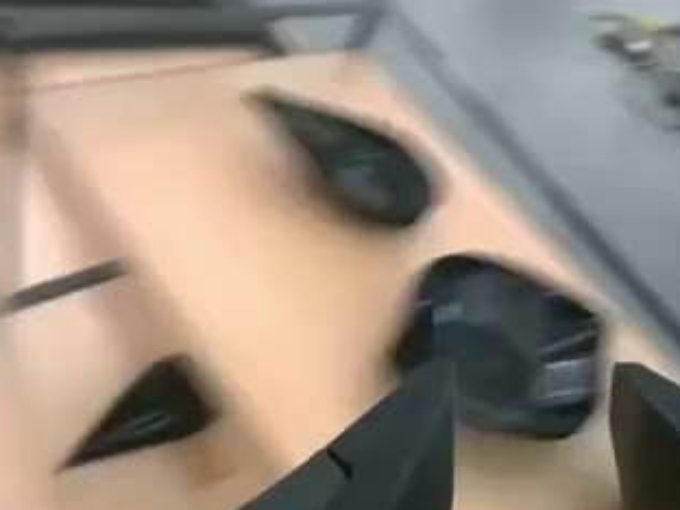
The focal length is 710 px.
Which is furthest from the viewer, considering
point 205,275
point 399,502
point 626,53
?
point 626,53

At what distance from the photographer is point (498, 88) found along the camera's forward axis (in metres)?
2.655

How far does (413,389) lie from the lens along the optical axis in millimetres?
93

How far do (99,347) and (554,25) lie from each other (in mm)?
3235

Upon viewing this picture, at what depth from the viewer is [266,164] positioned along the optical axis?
35.2 centimetres

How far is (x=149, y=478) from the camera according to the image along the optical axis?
39.2 cm

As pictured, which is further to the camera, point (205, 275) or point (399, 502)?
point (205, 275)

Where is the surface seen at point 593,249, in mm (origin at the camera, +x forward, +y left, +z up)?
(2139, -804, 18)

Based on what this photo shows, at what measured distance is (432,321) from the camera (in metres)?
0.278

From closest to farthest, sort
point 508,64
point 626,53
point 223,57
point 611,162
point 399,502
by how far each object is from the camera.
point 399,502
point 223,57
point 611,162
point 508,64
point 626,53

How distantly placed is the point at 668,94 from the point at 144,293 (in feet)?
10.925

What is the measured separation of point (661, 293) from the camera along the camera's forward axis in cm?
208.8

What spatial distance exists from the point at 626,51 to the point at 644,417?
141.93 inches

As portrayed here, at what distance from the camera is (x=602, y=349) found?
0.300 meters

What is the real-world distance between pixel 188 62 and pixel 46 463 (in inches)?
14.57

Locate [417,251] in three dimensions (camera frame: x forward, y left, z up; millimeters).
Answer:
(344, -39, 2)

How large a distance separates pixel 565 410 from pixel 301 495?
225 millimetres

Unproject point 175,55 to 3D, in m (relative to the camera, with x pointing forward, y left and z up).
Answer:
(0.631, 0.134, 0.168)

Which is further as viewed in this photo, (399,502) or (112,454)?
(112,454)

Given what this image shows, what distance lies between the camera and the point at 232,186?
0.336m

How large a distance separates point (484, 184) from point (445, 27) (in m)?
2.632

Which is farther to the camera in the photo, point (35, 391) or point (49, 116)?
point (35, 391)

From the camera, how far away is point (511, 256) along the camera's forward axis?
0.363m
